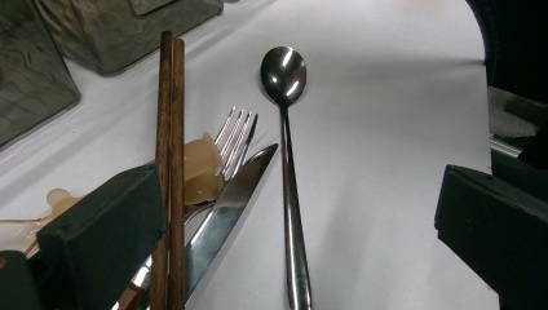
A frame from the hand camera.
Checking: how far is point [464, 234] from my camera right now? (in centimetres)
Estimated at 7.7 centimetres.
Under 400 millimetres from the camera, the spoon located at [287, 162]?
yes
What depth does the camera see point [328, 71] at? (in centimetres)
Around 24.3 centimetres.
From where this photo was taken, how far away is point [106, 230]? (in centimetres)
I'd estimate 5.8 centimetres.
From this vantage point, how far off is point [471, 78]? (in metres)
Approximately 0.267 metres.
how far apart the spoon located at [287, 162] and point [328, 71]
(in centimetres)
They're about 11.2 centimetres apart.
